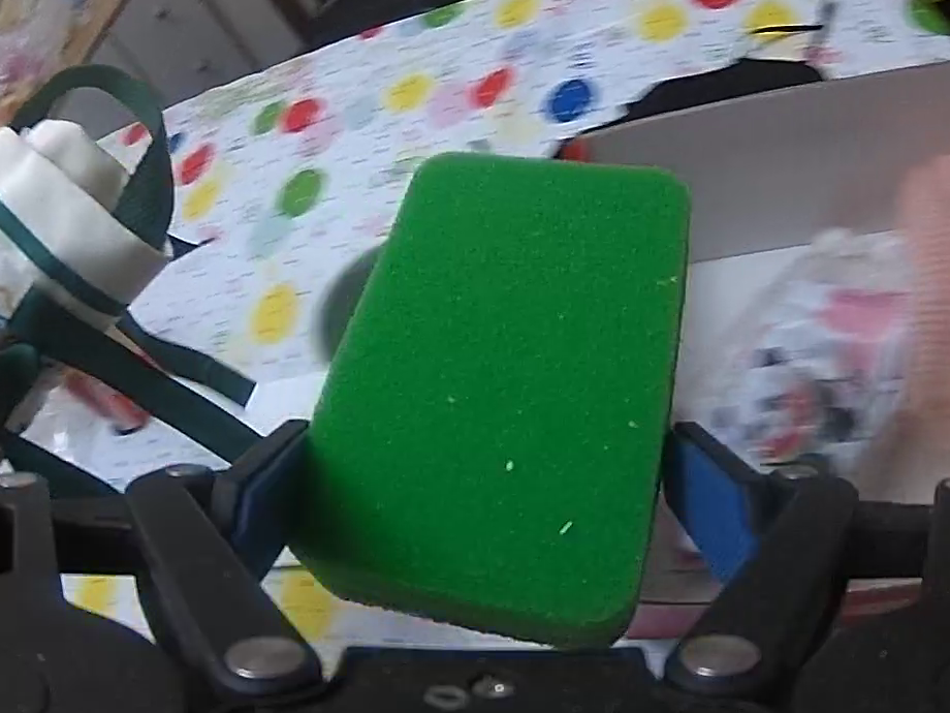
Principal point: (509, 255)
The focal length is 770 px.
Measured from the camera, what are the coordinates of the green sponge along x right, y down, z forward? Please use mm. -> (-1, 27, 133)
